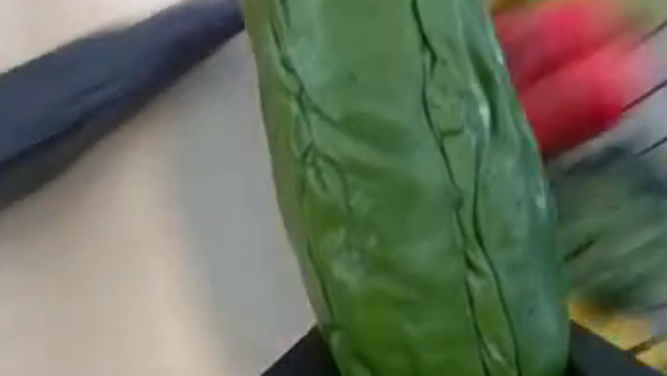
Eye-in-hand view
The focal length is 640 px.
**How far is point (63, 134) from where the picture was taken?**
Roughly 22.2 centimetres from the viewpoint.

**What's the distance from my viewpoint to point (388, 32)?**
It's 7.3 centimetres away.

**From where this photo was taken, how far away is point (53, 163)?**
Close to 23.4 centimetres.

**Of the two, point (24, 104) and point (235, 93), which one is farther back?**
My answer is point (235, 93).

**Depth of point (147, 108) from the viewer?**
The depth is 27.4 centimetres.

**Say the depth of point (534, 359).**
Close to 7.5 centimetres.

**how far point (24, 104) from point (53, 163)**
2.4 centimetres or so.

